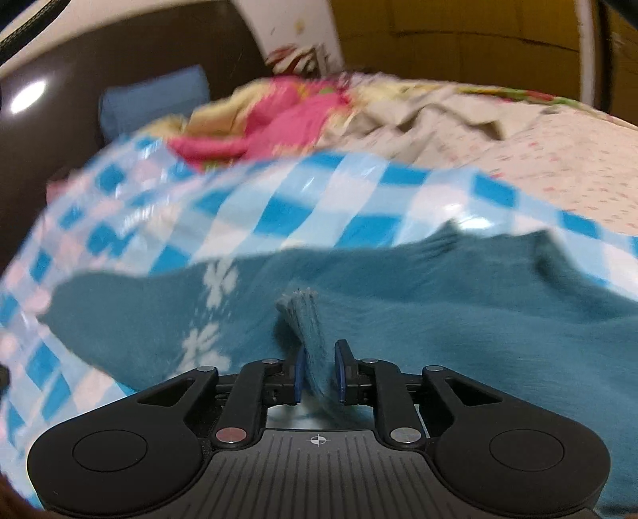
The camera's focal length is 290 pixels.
<question>Checking: how far is the spot at column 339, row 51 from my camera right now?
a: 63.1 centimeters
b: 102.6 centimeters
c: 166.8 centimeters
d: 271.1 centimeters</question>
<answer>c</answer>
<question>Between the spot at column 106, row 102 and the spot at column 526, row 343, what's closest to the camera?
a: the spot at column 526, row 343
b: the spot at column 106, row 102</question>
<answer>a</answer>
<question>I'd like to know the distance between the spot at column 339, row 51 and the spot at column 306, row 115.
a: 165.5 centimeters
b: 244.6 centimeters</question>
<answer>a</answer>
